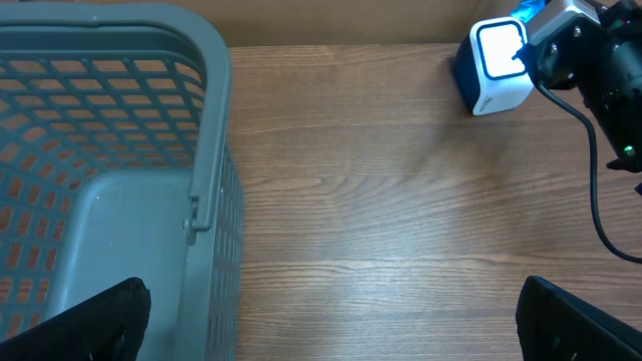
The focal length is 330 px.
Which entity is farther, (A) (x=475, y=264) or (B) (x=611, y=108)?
(A) (x=475, y=264)

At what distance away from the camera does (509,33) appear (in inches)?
19.05

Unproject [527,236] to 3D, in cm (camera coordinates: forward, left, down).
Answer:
(46.7, -29.5, 7.9)

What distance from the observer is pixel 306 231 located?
469mm

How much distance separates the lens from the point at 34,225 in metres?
0.387

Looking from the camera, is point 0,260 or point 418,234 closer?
point 0,260

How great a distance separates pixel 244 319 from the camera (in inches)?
16.91

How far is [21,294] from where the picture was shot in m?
0.376

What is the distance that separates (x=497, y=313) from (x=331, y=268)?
22.9 centimetres

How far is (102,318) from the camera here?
75 millimetres

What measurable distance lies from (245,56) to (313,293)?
41.2cm

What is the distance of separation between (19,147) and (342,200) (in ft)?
1.268

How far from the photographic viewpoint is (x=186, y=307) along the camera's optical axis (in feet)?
0.589

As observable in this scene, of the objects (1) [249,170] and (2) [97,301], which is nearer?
(2) [97,301]

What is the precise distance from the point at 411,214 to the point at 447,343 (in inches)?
6.92

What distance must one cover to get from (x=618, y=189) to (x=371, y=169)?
14.86 inches

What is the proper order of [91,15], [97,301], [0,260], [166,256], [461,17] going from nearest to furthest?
[97,301]
[91,15]
[0,260]
[166,256]
[461,17]

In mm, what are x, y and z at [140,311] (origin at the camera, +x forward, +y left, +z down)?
(91, 51, 36)

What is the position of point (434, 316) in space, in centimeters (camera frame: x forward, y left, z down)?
(43.2, -14.9, 17.9)

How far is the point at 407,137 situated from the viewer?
0.519 meters

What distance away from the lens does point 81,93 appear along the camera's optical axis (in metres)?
0.307

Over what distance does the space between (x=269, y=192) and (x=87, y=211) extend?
0.857ft

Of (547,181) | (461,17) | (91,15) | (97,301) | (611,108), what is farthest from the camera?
(461,17)
